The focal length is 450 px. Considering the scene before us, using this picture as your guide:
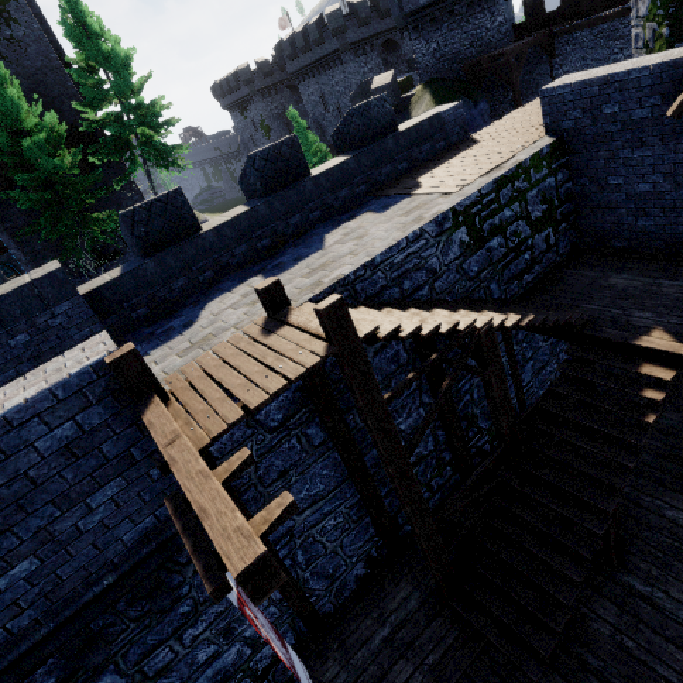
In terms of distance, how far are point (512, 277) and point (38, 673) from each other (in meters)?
10.5

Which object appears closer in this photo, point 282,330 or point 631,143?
point 282,330

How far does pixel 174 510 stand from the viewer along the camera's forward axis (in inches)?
157

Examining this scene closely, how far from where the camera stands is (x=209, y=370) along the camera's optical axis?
235 inches

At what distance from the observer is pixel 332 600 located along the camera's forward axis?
912 centimetres

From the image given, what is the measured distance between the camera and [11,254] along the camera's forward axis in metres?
24.8

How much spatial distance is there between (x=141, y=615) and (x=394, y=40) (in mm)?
48716

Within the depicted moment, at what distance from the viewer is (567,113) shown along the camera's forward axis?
9.59m

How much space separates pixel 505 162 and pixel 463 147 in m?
2.81

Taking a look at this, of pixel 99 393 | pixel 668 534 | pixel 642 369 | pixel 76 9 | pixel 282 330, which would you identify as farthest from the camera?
pixel 76 9

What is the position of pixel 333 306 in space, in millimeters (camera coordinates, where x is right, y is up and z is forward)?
(-86, 415, 5240)

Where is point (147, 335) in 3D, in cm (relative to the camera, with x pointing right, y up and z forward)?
(-365, 14, 857)

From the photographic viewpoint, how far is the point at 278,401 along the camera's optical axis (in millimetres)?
7307

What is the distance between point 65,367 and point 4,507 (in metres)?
1.61

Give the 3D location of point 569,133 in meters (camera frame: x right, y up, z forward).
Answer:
(5.08, 4.65, 9.80)

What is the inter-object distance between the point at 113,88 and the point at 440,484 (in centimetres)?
2426

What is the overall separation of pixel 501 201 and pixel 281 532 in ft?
25.2

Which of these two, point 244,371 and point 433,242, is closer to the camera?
point 244,371

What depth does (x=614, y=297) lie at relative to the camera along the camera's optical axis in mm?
9100

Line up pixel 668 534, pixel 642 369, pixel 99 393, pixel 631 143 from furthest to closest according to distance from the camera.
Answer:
pixel 631 143 → pixel 668 534 → pixel 642 369 → pixel 99 393

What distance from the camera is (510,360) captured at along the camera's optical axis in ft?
35.0

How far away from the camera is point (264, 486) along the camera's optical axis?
7.55m

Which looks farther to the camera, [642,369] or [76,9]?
[76,9]
